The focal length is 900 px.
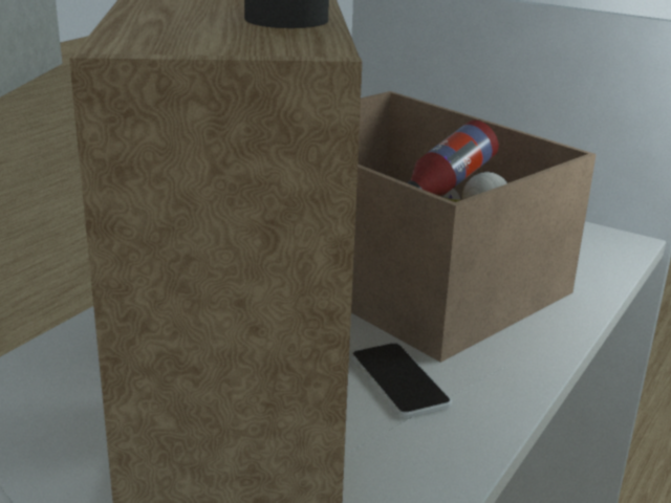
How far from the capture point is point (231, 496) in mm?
847

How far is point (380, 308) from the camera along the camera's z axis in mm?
1219

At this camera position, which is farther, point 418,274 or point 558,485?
point 558,485

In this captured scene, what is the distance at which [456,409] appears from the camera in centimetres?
106.9

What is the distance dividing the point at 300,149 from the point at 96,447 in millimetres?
469

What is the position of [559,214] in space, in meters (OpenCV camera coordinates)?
(0.309, -0.051, 1.237)

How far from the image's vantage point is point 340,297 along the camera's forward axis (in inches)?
30.00

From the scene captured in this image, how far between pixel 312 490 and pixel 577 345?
51.0 centimetres

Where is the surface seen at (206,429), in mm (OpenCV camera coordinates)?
(-118, 161, 812)

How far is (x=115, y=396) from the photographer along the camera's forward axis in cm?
79.0

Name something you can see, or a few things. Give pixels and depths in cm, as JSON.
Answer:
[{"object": "bottle", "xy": [455, 158], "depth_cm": 124.3}, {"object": "phone", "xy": [401, 380], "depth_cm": 110.4}]

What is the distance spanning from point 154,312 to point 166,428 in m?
0.120

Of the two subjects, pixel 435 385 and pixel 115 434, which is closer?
pixel 115 434

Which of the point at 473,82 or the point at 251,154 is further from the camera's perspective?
the point at 473,82

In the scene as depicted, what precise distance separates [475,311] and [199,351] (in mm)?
500

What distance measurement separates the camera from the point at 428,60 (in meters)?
1.643

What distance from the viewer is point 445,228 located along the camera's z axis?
108.8cm

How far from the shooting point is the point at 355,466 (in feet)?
3.175
